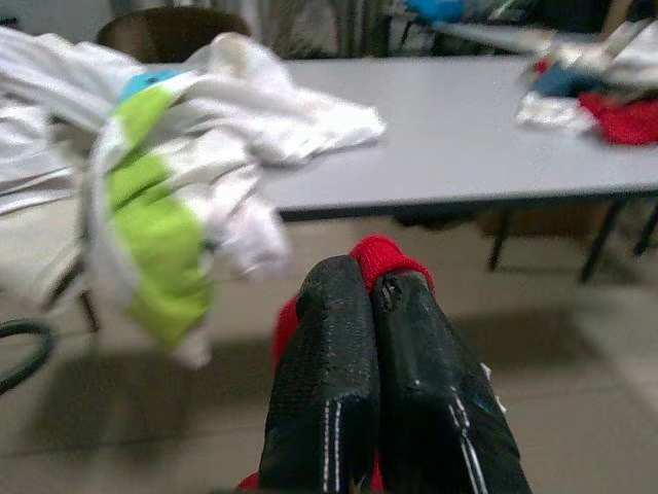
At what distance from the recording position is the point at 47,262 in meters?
0.279

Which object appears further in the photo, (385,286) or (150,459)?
(150,459)

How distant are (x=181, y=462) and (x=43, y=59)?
2.610ft

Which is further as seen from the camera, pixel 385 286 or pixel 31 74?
pixel 31 74

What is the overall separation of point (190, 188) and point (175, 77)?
110mm

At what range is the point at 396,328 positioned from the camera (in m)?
0.067

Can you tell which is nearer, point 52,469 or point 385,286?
point 385,286

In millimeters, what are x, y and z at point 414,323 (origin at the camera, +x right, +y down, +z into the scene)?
(13, 12, 66)

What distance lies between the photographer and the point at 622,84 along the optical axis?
561mm

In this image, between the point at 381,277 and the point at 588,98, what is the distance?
62.5 cm

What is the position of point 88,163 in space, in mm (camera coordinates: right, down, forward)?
(-187, -64, 321)

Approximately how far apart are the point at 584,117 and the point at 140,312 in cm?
56.9

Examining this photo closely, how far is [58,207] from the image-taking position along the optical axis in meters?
0.295

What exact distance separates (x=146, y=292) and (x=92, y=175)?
0.092 m

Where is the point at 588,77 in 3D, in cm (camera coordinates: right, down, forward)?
(36.2, -23.9, 58.9)

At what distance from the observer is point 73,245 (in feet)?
0.944

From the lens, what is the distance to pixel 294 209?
0.357 m

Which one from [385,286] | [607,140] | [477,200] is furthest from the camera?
[607,140]

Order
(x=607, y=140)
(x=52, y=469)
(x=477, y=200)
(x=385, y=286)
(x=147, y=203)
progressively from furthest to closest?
1. (x=52, y=469)
2. (x=607, y=140)
3. (x=477, y=200)
4. (x=147, y=203)
5. (x=385, y=286)

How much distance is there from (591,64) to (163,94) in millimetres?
595

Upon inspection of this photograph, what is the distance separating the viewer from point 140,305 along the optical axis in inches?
11.12

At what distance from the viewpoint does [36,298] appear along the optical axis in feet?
0.899

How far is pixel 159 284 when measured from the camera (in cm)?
28.7
